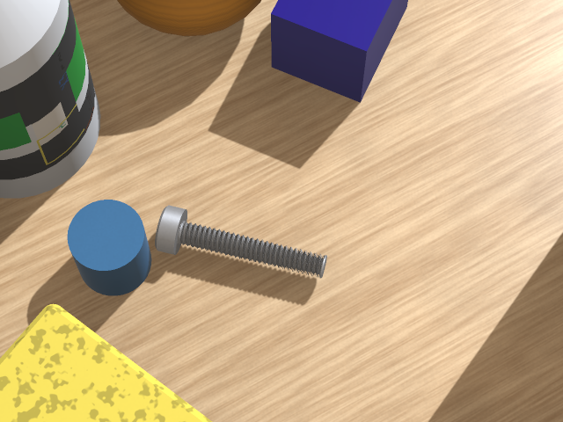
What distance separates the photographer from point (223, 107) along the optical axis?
1.405ft

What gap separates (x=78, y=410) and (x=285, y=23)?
142mm

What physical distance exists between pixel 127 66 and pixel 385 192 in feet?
0.332

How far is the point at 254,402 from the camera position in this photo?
0.387 meters

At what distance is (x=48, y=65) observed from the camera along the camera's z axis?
35.7cm

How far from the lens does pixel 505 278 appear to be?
1.324 feet

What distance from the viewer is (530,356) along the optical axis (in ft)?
1.290

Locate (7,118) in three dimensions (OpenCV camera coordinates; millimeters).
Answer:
(-81, -27, 365)

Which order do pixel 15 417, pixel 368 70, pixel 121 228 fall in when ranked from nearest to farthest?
pixel 15 417 → pixel 121 228 → pixel 368 70

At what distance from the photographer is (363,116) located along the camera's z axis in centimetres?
42.7

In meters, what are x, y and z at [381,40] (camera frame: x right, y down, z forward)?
(0.034, -0.057, 0.417)

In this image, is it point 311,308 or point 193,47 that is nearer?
point 311,308

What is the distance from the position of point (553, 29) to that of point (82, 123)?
170 mm

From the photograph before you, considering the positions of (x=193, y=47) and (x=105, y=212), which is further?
(x=193, y=47)

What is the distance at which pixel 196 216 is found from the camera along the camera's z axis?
0.412 m

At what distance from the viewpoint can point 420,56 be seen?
0.436 meters
